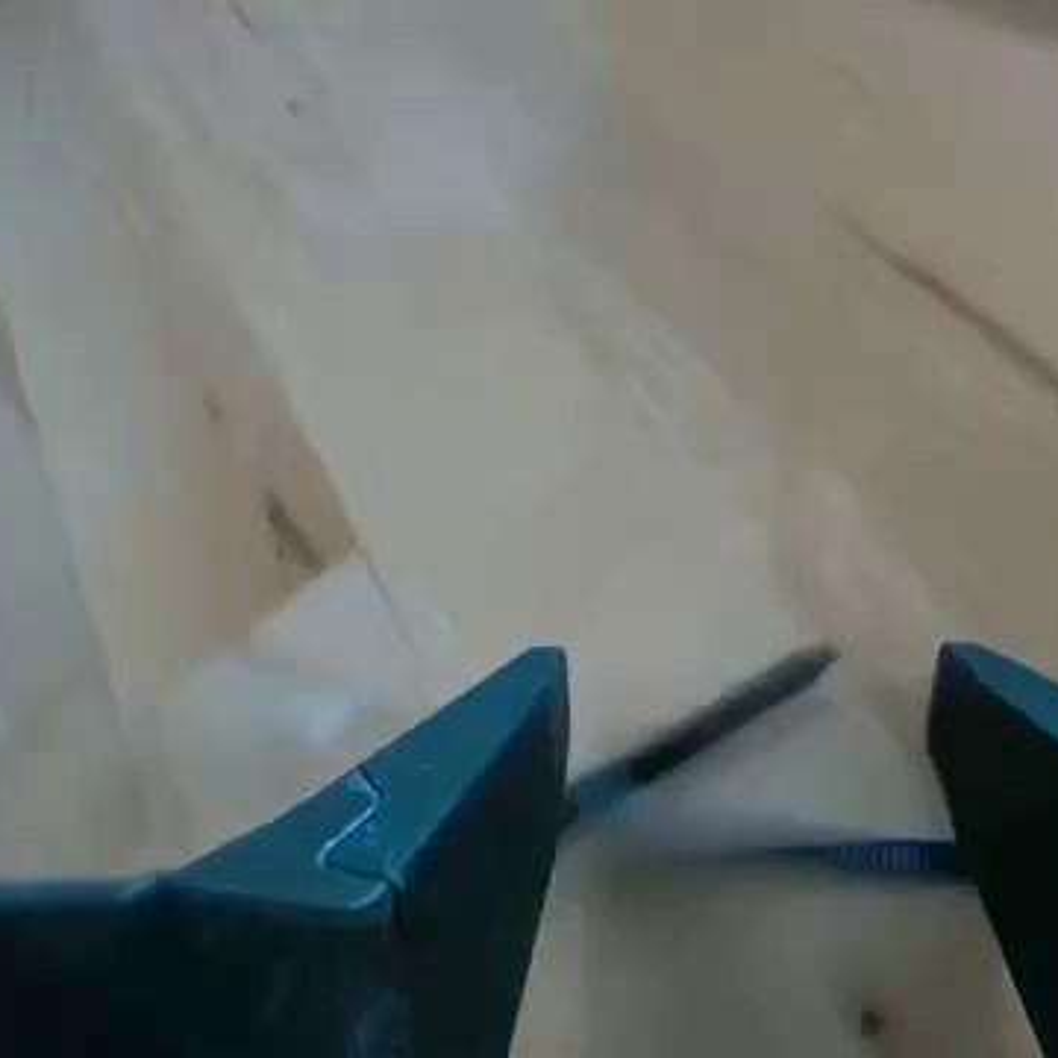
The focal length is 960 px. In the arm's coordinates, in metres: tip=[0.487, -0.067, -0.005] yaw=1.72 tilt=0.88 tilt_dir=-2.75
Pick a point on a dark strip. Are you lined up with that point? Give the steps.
Dark strip: pixel (703, 730)
Where the gripper would land if it went straight down: (774, 701)
Error right in the image ≈ -0.009 m
Error up in the image ≈ -0.003 m
Image right, in the arm's axes = (cos(yaw), sin(yaw)) = (cos(1.72), sin(1.72)) = (-0.149, 0.989)
Image up, in the arm's axes = (-sin(yaw), cos(yaw)) = (-0.989, -0.149)
Move = error right × image right + error up × image up = -0.009 × (-0.149, 0.989) + (-0.003) × (-0.989, -0.149) = (0.004, -0.008) m
Target = tip + move = (0.487, -0.067) + (0.004, -0.008) = (0.491, -0.075) m
Distance to move = √(0.004² + (-0.008)²) = 0.009 m
Lined up (within 0.02 m)? 0.009 < 0.02, so yes
